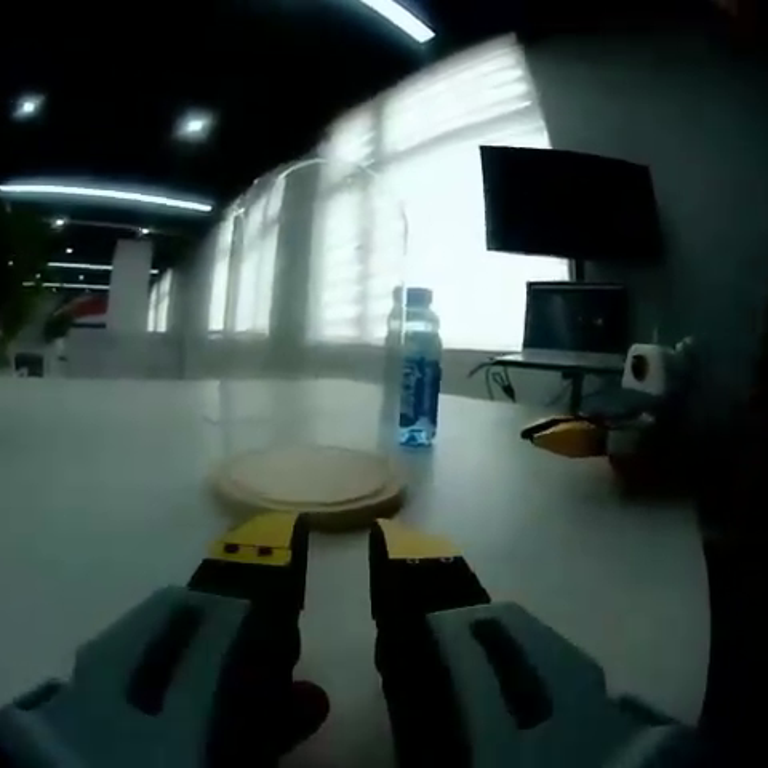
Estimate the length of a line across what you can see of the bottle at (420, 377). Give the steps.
True span ≈ 21.6 cm
Opposite edges: (418, 446), (423, 289)
Span in the image = √((423 - 418)² + (446 - 289)²) = 157 px
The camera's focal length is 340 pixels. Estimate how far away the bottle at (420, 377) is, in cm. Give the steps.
Distance from the camera = focal length × true span / span in the image = 340 × 21.6 / 157 = 46.8 cm
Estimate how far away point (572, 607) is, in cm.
12.5
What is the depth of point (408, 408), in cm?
44.7
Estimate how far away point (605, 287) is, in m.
0.843
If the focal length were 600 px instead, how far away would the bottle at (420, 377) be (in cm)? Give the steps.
Distance from the camera = focal length × true span / span in the image = 600 × 21.6 / 157 = 82.5 cm
